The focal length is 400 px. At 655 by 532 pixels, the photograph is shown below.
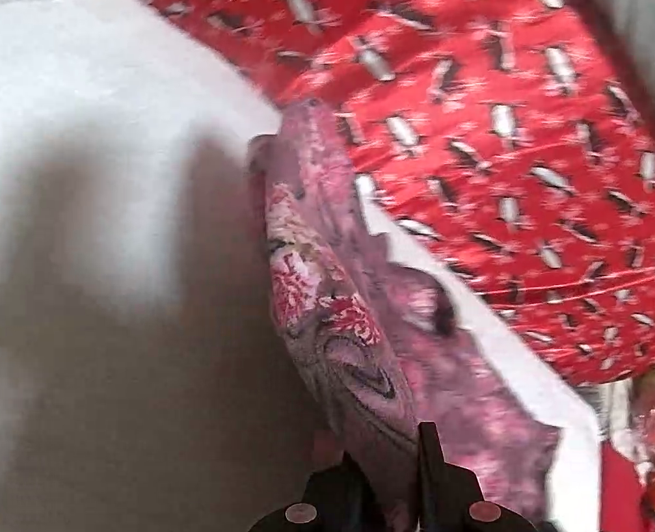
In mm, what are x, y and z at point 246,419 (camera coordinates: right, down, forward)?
(-37, 65, 164)

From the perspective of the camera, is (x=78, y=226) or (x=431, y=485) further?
(x=78, y=226)

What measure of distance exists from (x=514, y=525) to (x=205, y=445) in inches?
4.91

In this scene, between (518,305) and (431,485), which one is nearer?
(431,485)

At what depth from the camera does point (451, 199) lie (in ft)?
1.240

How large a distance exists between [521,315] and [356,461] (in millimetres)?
391

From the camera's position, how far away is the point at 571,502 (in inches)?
13.44

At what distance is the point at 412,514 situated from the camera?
0.089 m

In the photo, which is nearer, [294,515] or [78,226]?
[294,515]

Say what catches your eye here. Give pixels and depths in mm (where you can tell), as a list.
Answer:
- garment (335, 345): 100 mm
- red penguin-print blanket (484, 83)

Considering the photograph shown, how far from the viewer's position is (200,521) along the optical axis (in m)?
0.127

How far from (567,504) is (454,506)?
1.355 feet

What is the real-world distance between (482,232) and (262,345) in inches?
11.09

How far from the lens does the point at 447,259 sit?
415mm

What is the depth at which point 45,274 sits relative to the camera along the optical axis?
0.134 meters

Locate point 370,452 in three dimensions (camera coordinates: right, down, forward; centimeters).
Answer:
(1.0, 4.6, 9.3)

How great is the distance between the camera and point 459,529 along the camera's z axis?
6.3cm

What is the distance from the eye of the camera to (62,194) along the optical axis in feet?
0.500
